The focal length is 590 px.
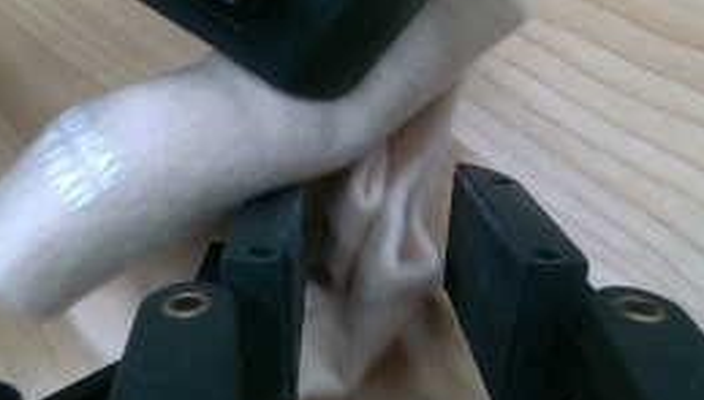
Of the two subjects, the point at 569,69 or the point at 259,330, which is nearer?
the point at 259,330

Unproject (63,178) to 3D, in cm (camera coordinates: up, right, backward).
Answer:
(0.3, -3.7, -7.3)

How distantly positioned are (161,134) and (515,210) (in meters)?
0.048

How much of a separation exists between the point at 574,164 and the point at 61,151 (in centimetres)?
10.1

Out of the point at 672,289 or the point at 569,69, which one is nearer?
the point at 672,289

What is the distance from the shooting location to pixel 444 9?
0.256ft

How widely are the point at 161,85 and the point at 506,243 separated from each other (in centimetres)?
5.0

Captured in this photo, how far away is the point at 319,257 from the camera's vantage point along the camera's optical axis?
0.309 feet

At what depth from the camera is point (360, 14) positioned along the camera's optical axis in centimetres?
7.0

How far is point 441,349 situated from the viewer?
112 mm

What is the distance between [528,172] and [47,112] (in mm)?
120

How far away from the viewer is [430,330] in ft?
0.373

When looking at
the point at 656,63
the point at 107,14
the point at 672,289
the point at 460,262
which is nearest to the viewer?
the point at 460,262

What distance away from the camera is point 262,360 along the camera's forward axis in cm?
6.9

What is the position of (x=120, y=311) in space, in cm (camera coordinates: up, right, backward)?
(-2.1, -4.3, -10.9)

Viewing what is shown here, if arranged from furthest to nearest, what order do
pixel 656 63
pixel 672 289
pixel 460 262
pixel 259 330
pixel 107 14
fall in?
pixel 107 14
pixel 656 63
pixel 672 289
pixel 460 262
pixel 259 330

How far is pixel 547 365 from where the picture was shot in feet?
0.235

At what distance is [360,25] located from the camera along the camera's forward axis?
71 mm

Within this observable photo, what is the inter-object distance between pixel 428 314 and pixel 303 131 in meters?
0.049

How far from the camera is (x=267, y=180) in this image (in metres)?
0.080

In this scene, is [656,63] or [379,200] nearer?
[379,200]

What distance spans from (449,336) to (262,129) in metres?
0.057

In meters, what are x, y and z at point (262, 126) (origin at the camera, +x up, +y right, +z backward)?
(0.010, -0.012, -0.081)
